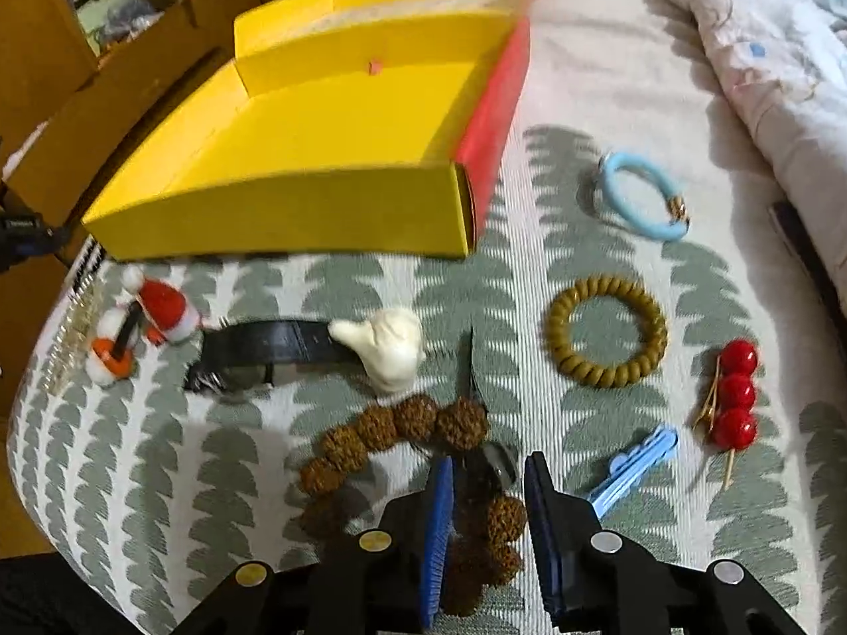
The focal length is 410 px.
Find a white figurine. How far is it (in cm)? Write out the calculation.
Pixel: (386, 344)
Opposite edges: (371, 313), (392, 395)
Apparent size = sqrt((392 - 371)^2 + (395 - 313)^2) = 85 px
True size: about 3.5 cm
Distance from the camera = focal length * true size / apparent size = 410 * 3.5 / 85 = 16.9 cm
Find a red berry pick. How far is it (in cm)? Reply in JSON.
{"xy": [736, 394], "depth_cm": 15.4}
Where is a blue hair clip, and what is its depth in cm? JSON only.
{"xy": [635, 467], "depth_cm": 15.0}
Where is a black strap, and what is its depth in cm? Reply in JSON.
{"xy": [270, 344], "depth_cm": 14.8}
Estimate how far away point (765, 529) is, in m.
0.14
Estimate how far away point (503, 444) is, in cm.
16.9
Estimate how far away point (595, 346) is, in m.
0.18
